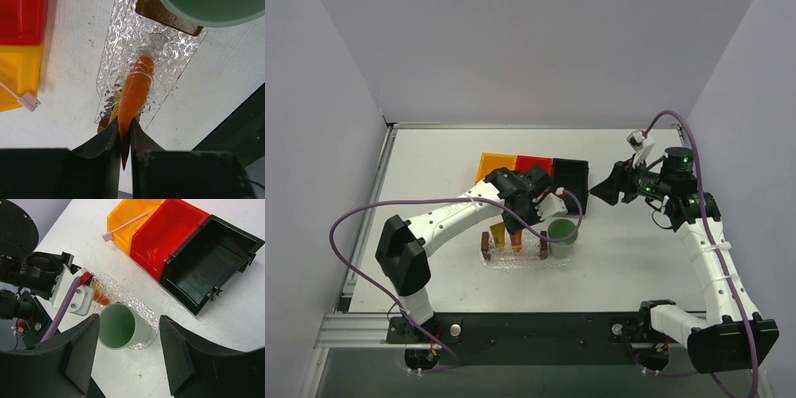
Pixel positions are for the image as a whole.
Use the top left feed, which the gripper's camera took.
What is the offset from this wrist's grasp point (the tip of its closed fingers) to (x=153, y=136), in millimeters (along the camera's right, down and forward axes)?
(54, 61, 209)

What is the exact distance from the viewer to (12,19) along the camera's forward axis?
0.690 ft

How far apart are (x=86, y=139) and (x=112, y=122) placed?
29.4cm

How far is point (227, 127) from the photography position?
0.31 m

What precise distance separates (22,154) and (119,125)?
0.10m

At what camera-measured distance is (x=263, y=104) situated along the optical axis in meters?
0.27

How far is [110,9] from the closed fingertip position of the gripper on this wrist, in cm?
14.9

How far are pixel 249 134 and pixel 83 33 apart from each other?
355 millimetres

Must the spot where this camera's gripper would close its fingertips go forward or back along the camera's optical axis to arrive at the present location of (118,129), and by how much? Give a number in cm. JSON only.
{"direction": "back", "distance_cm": 2.6}

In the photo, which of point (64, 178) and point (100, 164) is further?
point (100, 164)

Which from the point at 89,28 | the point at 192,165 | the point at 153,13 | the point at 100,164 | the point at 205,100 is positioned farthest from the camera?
the point at 205,100

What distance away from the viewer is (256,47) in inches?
8.50

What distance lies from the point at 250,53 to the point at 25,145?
1.782 feet

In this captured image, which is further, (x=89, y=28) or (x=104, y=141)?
(x=89, y=28)

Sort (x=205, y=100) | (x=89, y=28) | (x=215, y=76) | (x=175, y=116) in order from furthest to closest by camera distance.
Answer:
(x=175, y=116) > (x=205, y=100) > (x=215, y=76) > (x=89, y=28)

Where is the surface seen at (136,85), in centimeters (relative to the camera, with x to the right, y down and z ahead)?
(0.5, -1.6, 16.4)

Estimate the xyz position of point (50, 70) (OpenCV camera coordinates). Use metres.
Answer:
(-0.140, -0.054, 0.279)

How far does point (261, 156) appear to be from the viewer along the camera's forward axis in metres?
0.36

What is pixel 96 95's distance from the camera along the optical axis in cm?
30.2

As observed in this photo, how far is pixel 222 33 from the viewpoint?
0.690 ft

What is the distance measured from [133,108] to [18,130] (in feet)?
1.29

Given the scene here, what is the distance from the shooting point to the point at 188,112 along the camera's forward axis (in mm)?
303

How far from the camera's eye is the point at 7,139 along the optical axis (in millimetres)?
437

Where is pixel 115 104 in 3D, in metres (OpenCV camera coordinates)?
(-0.021, 0.005, 0.212)

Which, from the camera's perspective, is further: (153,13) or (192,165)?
(153,13)

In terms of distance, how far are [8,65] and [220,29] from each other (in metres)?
0.33

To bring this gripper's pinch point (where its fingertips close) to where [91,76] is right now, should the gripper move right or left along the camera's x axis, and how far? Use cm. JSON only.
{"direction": "left", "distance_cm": 6.3}
